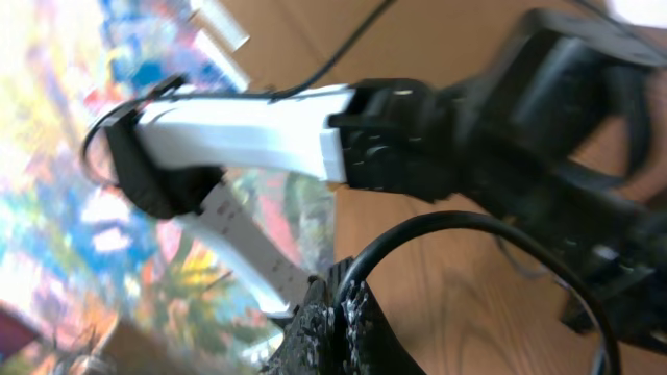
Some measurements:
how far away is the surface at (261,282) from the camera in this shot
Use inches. 16.1 in.
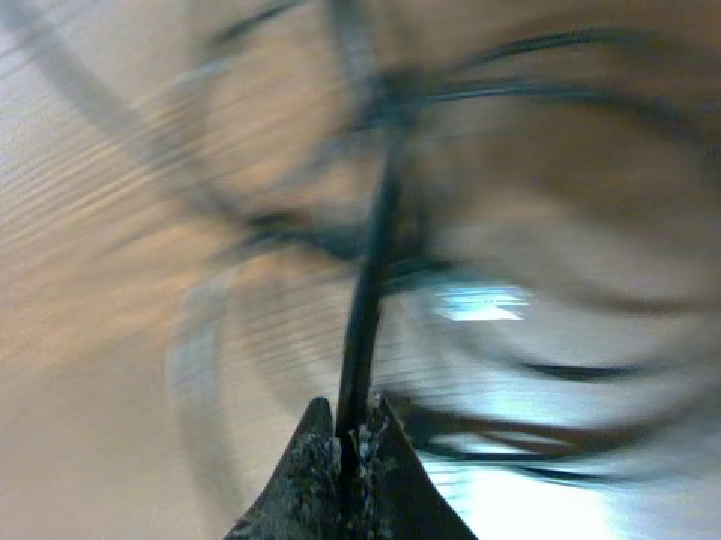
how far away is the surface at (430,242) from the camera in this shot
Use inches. 7.6 in.
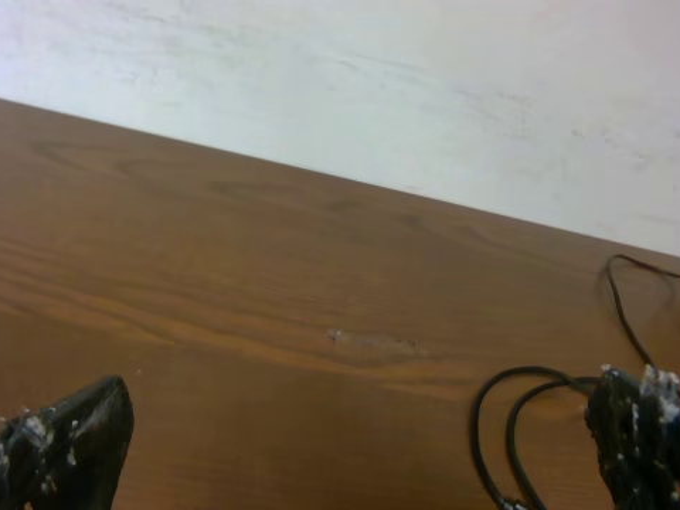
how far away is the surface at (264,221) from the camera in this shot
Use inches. 18.7 in.
